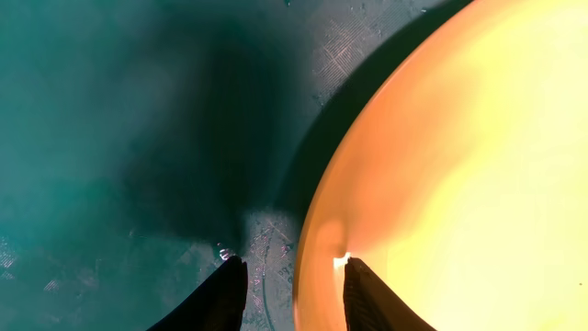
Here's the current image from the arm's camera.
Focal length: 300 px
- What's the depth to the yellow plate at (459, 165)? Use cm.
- Approx. 9.6 cm
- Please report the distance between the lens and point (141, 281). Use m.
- Approx. 0.105 m
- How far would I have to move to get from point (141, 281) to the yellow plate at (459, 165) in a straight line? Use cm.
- Approx. 11.6 cm
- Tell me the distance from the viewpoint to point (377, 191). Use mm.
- Approx. 96 mm
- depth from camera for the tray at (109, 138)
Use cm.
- Approx. 9.0 cm
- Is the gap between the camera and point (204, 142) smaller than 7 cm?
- No
